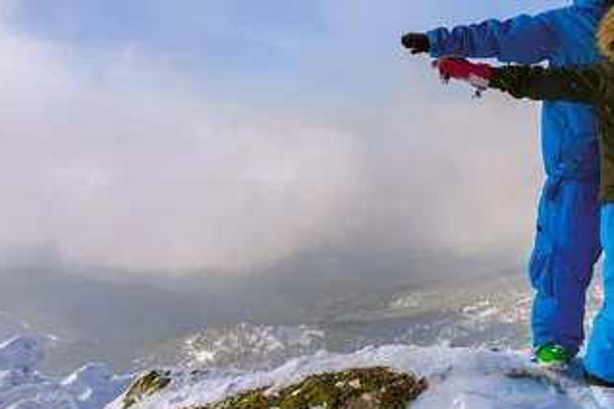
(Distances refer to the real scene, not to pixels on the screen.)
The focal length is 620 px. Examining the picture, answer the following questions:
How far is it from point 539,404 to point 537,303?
178cm

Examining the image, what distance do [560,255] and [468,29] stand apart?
2.54 m

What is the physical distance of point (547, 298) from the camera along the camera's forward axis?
620 centimetres

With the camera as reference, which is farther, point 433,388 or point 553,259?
point 553,259

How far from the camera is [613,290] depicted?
476 cm

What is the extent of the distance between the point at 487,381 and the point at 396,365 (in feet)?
2.76

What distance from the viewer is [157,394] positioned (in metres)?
10.8

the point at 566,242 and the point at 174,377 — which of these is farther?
the point at 174,377

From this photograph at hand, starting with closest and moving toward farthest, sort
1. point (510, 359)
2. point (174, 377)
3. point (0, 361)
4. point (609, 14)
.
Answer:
point (609, 14)
point (510, 359)
point (174, 377)
point (0, 361)

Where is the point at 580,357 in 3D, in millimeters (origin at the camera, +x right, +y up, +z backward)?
(2710, -1533, -5846)

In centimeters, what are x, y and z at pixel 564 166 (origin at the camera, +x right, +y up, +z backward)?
(264, 38, -597)

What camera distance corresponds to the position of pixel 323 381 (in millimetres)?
5575

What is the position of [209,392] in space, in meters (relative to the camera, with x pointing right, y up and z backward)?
(-0.92, -1.86, -6.52)

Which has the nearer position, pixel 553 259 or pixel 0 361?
pixel 553 259

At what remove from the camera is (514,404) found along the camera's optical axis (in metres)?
4.61

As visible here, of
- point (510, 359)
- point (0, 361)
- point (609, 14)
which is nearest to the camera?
point (609, 14)

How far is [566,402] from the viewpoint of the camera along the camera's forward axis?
15.6 feet

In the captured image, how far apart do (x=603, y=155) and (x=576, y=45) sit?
4.70 feet

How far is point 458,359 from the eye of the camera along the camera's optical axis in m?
5.43

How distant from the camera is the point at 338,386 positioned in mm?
5342

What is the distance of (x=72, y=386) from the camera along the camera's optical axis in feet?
49.3

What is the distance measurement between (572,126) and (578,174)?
1.64ft

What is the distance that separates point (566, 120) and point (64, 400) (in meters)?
10.5
